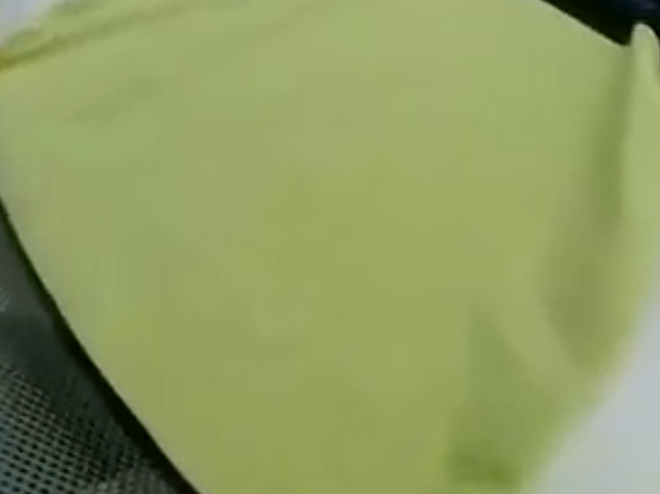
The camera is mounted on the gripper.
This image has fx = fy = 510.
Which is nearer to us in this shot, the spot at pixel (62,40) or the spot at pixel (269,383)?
That would be the spot at pixel (269,383).
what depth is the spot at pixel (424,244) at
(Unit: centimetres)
14.7 centimeters or so.
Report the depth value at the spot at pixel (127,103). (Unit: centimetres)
I'd say 20.3 centimeters.
